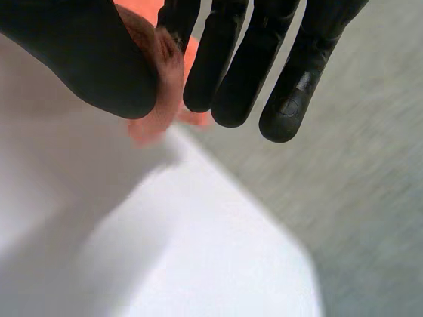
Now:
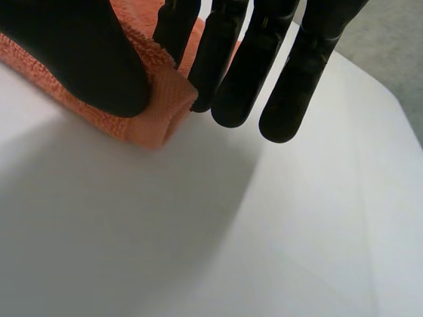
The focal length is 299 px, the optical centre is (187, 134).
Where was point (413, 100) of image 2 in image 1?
[327, 265]
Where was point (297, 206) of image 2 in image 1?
out of view
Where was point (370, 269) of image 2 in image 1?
out of view
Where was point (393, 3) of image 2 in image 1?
[312, 186]
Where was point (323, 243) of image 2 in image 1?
out of view
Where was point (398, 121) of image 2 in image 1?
[310, 301]
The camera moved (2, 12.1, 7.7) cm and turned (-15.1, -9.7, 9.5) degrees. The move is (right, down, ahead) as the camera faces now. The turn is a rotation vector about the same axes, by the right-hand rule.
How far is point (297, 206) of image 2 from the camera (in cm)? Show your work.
Same point in image 1: out of view, so can't triangulate
Estimated depth ≈ 16.3 cm
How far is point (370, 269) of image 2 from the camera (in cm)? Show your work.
Same point in image 1: out of view, so can't triangulate
Estimated depth ≈ 16.0 cm
